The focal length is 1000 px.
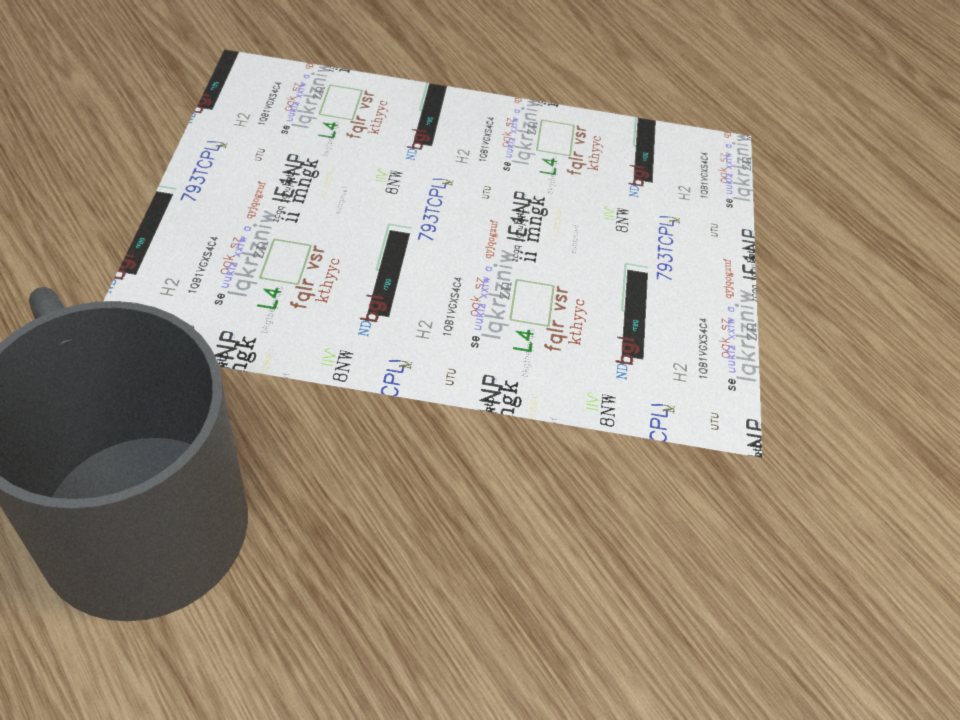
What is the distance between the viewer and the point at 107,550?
1.043 ft

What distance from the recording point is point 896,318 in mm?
486

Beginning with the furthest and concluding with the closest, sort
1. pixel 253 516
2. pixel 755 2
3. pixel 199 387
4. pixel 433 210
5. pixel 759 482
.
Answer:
pixel 755 2, pixel 433 210, pixel 759 482, pixel 253 516, pixel 199 387

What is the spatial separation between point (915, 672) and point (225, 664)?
0.843ft

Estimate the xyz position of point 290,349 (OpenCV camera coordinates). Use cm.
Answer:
(-8.4, -0.5, 44.2)

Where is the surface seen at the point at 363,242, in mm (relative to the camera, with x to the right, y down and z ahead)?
(-56, -57, 483)

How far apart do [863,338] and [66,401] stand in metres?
0.352

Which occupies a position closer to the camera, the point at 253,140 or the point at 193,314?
the point at 193,314

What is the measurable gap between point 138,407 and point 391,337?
4.55 inches

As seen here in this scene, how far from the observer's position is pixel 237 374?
432mm

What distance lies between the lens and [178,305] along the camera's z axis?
1.478 ft

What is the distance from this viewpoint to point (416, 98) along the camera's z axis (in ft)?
1.801

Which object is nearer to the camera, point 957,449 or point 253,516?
point 253,516

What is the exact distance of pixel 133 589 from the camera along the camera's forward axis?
34.3cm

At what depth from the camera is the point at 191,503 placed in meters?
0.323

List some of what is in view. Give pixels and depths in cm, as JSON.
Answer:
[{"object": "mug", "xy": [112, 434], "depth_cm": 39.5}]

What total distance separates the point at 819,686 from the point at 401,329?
8.90 inches

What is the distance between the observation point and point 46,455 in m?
0.372
